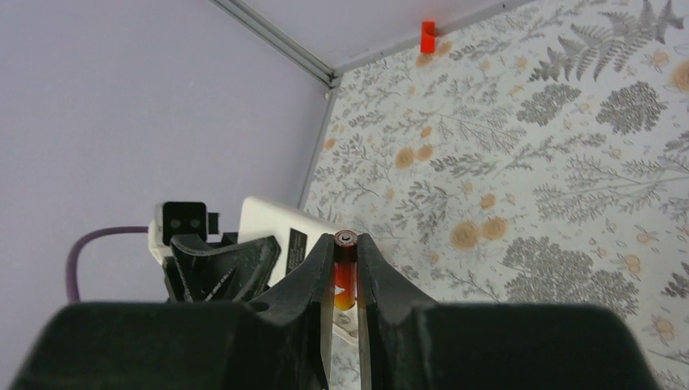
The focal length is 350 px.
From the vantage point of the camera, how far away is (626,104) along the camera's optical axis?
38.3 cm

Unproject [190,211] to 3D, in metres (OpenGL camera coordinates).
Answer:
(-0.147, -0.012, -0.328)

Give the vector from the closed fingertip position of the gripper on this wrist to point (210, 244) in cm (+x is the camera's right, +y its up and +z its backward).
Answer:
(-12.0, -2.1, -16.0)

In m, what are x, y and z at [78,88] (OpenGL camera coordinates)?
(-0.439, 0.181, -0.566)

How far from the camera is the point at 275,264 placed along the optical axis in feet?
0.722

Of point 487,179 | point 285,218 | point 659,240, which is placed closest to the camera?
point 285,218

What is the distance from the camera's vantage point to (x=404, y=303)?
0.253ft

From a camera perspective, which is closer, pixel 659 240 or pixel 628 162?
pixel 659 240

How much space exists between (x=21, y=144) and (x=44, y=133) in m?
0.032

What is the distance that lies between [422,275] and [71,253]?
550 millimetres

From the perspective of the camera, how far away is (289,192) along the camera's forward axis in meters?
0.848

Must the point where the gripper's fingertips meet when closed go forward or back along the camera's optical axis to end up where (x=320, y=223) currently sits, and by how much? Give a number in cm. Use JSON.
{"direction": "forward", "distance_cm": 4.6}

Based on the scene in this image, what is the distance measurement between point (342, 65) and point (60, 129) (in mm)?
580

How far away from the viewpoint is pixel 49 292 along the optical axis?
547 millimetres

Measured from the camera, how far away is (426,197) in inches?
20.86

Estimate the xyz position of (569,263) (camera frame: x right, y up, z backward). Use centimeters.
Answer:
(23.6, -6.9, -37.0)

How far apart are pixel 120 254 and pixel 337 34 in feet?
1.991

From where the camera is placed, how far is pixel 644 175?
0.350 meters

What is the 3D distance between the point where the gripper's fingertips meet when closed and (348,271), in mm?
13

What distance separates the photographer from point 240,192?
0.763 meters

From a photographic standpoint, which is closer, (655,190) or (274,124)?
(655,190)

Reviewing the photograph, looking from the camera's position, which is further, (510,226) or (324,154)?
(324,154)

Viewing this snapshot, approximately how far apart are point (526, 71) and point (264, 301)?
0.526 meters

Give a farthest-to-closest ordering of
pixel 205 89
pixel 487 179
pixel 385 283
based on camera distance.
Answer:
pixel 205 89 → pixel 487 179 → pixel 385 283

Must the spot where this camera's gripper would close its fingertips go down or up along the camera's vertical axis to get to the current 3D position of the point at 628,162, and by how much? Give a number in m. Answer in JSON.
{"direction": "up", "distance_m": 0.057}

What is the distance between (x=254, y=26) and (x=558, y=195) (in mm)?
681

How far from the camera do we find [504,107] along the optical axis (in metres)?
0.491
